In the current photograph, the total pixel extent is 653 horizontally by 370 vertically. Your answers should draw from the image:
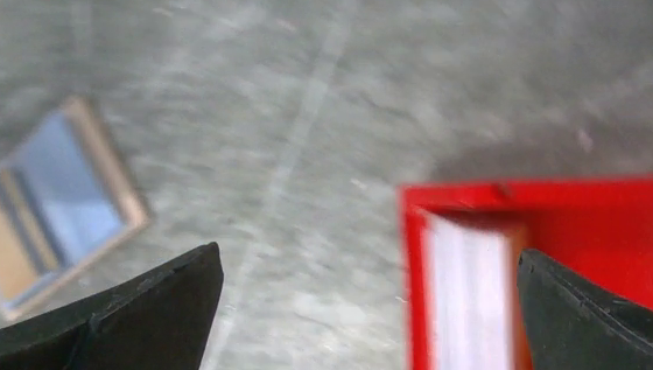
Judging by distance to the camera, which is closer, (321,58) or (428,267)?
(428,267)

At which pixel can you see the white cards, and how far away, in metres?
(470, 312), 0.228 metres

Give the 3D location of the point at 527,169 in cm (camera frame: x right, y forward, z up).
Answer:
(11.0, 26.7, 0.8)

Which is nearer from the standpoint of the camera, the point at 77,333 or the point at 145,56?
the point at 77,333

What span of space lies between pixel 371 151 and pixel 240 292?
129 mm

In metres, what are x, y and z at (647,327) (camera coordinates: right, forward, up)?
(0.054, 0.079, -0.024)

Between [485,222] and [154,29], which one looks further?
[154,29]

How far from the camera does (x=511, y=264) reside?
8.76 inches

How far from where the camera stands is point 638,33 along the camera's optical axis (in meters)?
0.24

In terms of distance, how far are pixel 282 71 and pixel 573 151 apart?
0.586 feet

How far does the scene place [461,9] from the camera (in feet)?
0.91

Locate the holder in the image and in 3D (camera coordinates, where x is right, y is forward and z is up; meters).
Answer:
(46,207), at (-0.207, 0.402, -0.017)

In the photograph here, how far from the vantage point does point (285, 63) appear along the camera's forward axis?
321mm

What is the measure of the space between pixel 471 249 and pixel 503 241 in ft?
0.05

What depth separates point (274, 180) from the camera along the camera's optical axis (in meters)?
0.33

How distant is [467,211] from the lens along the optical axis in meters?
0.24

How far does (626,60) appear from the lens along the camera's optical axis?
0.24m

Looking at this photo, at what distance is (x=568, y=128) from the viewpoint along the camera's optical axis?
258 millimetres

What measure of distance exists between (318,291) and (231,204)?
0.08 metres
